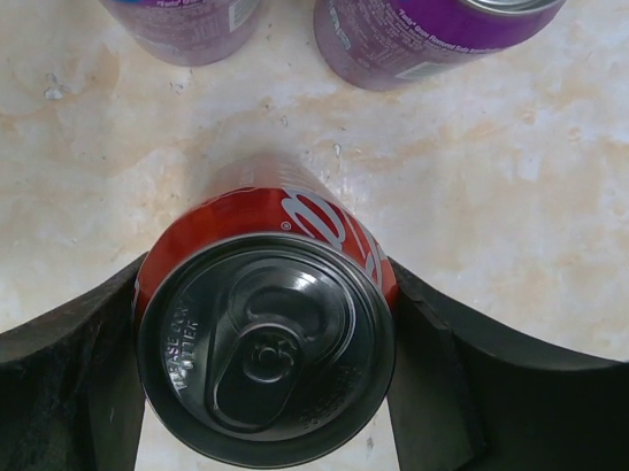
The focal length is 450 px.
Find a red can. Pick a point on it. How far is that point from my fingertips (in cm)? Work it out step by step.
Where the fingertips would meet: at (272, 266), depth: about 14.9 cm
Red can: at (267, 287), depth: about 9.5 cm
Forward = object depth - fingertip depth = 9.5 - 14.9 = -5.4 cm
Right of the fingertips: about 0.0 cm
Down from the fingertips: about -0.3 cm
Total distance = sqrt(forward^2 + right^2 + down^2) = sqrt((-5.4)^2 + 0.0^2 + (-0.3)^2) = 5.4 cm
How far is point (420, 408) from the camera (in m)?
0.10
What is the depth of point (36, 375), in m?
0.07
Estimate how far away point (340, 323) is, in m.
0.10
